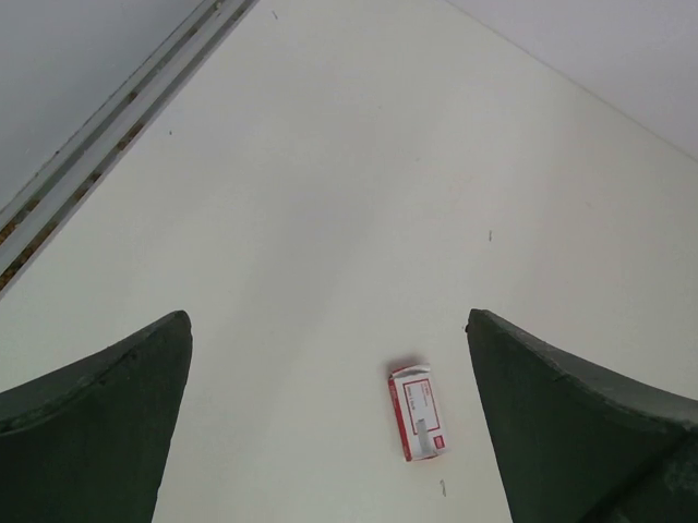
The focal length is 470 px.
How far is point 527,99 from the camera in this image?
0.593 meters

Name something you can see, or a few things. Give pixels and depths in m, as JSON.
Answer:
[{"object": "staples", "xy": [416, 412], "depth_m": 0.408}]

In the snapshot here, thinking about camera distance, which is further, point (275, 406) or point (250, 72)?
point (250, 72)

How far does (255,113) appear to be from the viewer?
0.466 meters

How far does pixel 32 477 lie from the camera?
68 millimetres

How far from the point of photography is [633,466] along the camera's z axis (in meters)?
0.068

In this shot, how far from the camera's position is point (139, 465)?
0.347 feet

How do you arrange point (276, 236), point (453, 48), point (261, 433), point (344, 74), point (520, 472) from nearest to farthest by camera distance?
point (520, 472), point (261, 433), point (276, 236), point (344, 74), point (453, 48)

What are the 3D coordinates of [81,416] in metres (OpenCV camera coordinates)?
(-0.048, 0.028, 0.082)

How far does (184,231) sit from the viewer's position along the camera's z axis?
0.404 meters

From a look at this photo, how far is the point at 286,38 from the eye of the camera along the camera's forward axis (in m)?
0.511

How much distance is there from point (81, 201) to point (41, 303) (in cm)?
9.2

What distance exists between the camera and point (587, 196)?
1.852ft

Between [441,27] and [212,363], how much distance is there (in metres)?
0.488

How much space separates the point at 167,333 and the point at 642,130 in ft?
2.326

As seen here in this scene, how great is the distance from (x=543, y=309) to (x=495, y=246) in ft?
0.265

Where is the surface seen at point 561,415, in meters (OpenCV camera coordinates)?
(0.040, 0.029, 0.090)

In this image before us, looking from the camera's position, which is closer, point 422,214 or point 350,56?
point 422,214
